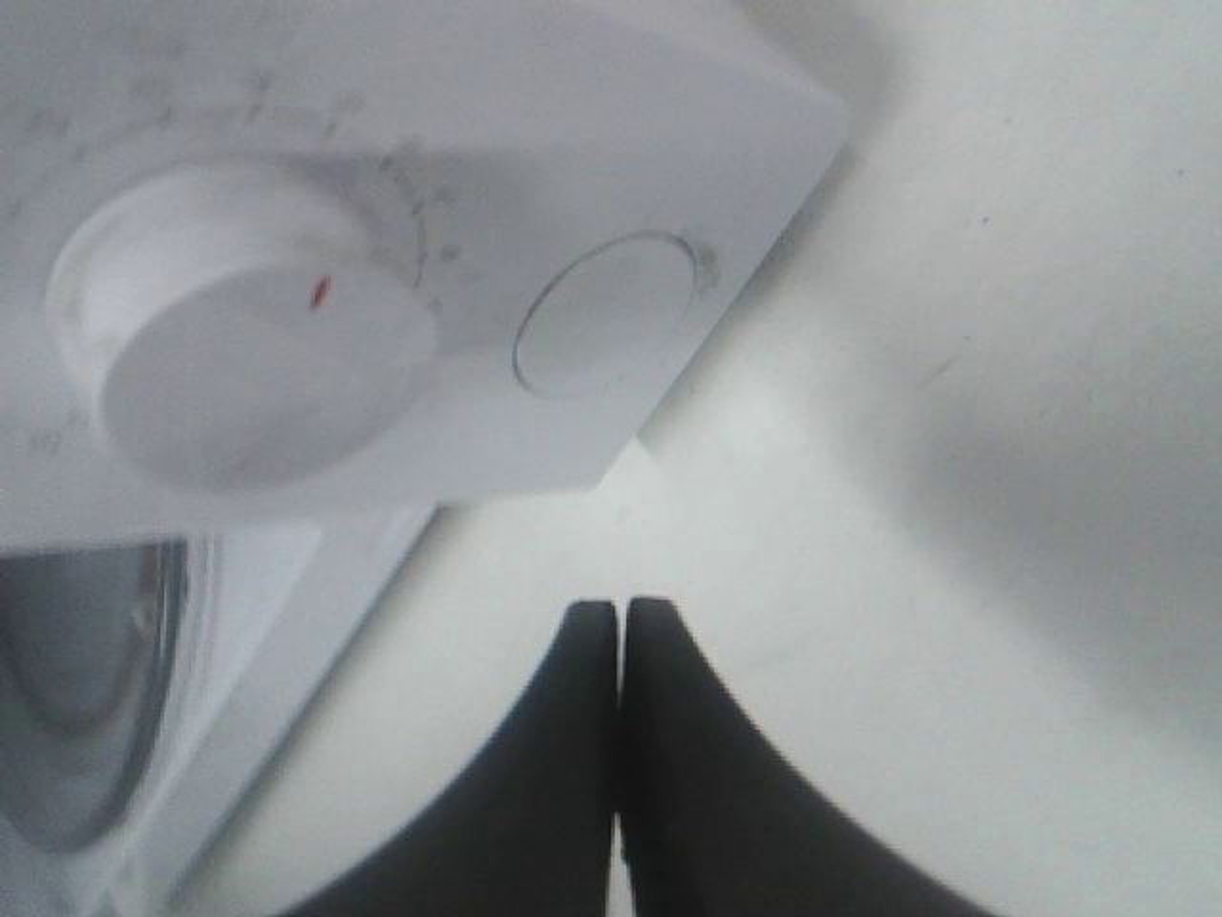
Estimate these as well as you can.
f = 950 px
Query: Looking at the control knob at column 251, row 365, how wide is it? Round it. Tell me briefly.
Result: Around 3 cm, I'd say.
